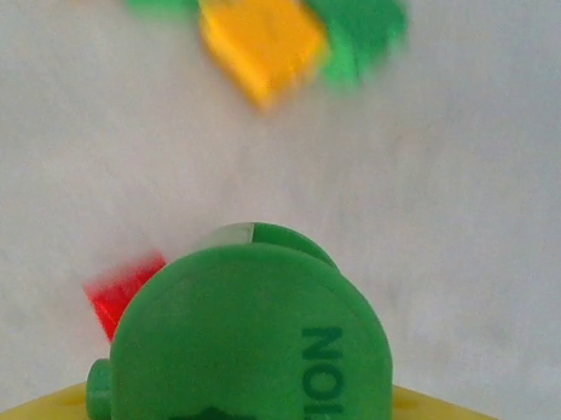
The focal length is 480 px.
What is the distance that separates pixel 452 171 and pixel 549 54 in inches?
3.13

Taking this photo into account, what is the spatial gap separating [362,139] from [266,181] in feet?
0.158

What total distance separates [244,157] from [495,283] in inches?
5.07

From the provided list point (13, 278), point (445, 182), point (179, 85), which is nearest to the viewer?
point (13, 278)

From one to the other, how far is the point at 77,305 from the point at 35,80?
0.313 ft

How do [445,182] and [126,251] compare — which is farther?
[445,182]

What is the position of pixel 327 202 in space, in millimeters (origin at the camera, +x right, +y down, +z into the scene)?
(20, -3, 212)

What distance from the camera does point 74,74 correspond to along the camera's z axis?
0.633ft

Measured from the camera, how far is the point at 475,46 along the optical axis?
0.777 ft

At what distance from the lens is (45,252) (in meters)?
0.183

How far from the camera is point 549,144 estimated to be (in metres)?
0.241

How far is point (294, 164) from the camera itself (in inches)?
8.30

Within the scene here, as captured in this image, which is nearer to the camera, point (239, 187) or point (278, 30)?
point (278, 30)

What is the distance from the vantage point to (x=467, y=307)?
222mm

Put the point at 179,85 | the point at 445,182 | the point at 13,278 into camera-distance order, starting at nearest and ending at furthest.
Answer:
the point at 13,278, the point at 179,85, the point at 445,182

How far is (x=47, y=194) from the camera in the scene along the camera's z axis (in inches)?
7.31

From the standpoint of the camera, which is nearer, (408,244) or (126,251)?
(126,251)

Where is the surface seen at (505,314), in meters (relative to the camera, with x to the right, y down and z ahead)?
(0.103, 0.048, 0.227)

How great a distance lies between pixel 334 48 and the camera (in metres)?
0.193

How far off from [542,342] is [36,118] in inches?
9.69

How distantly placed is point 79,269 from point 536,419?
0.215 meters

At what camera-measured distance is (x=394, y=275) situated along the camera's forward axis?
21.6 centimetres

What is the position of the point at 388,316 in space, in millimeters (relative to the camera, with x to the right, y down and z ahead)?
(47, 47, 213)
